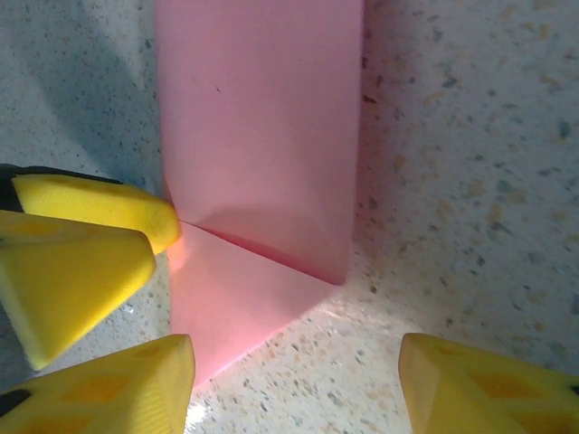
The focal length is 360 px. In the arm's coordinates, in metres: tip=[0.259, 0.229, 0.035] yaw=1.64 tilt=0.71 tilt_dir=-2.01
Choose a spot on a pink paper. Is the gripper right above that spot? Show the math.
Pink paper: pixel (260, 74)
Going straight down, the gripper lands at: (344, 319)
Offset right in the picture ≈ -0.029 m
Offset up in the picture ≈ 0.079 m
Picture right, in the arm's axes = (cos(yaw), sin(yaw)) = (cos(1.64), sin(1.64)) = (-0.069, 0.998)
Picture up, in the arm's axes = (-sin(yaw), cos(yaw)) = (-0.998, -0.069)
Move = offset right × picture right + offset up × picture up = -0.029 × (-0.069, 0.998) + 0.079 × (-0.998, -0.069) = (-0.077, -0.034) m
Target = tip + move = (0.259, 0.229) + (-0.077, -0.034) = (0.182, 0.195) m
Distance to move = √((-0.077)² + (-0.034)²) = 0.084 m
Lined up (within 0.02 m)? 0.084 ≥ 0.02, so no
